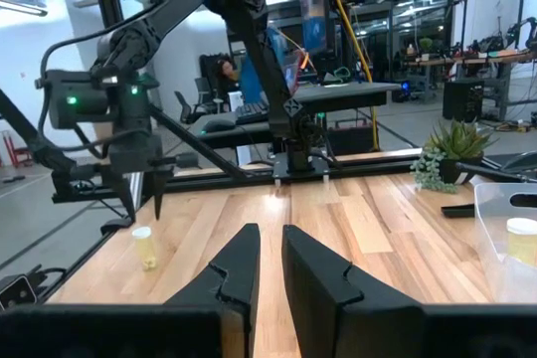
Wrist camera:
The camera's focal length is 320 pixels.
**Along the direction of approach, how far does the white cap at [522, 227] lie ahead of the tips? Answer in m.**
~0.196 metres

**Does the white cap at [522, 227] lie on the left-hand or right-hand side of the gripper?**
Right

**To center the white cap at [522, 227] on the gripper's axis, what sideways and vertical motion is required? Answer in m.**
0.276 metres to the right, 0.105 metres down

